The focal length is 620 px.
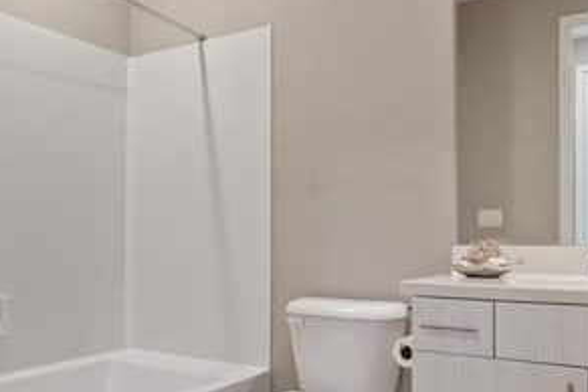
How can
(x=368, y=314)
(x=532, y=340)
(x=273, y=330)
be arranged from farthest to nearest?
(x=273, y=330) → (x=368, y=314) → (x=532, y=340)

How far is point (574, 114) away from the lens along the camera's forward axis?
2.10m

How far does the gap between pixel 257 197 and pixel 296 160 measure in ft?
0.78

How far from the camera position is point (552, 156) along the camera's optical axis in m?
2.13

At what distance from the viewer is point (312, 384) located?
224 centimetres

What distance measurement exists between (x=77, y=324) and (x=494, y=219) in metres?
1.82

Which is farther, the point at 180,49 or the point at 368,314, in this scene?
the point at 180,49

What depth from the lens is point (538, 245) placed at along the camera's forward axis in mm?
2098

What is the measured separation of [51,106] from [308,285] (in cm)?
134

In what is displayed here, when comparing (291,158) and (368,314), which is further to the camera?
(291,158)

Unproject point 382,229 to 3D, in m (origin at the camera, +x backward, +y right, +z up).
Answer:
(-2.38, 0.34, -0.14)

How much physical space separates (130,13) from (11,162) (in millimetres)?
1042

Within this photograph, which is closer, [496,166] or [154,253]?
[496,166]

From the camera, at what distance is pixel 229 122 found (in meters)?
2.77

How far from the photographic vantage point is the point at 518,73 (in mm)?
2207

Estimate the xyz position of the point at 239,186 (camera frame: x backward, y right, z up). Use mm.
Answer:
(-2722, -240, 31)

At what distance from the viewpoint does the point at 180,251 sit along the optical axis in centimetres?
285

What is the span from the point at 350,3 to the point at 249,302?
1.29 meters

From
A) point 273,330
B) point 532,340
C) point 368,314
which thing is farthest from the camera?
point 273,330

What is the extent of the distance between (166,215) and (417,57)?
1.33 meters

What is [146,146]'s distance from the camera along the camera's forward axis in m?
3.00

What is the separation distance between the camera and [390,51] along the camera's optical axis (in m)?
2.41

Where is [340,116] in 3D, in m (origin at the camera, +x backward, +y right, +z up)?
(-2.50, 0.18, 0.31)
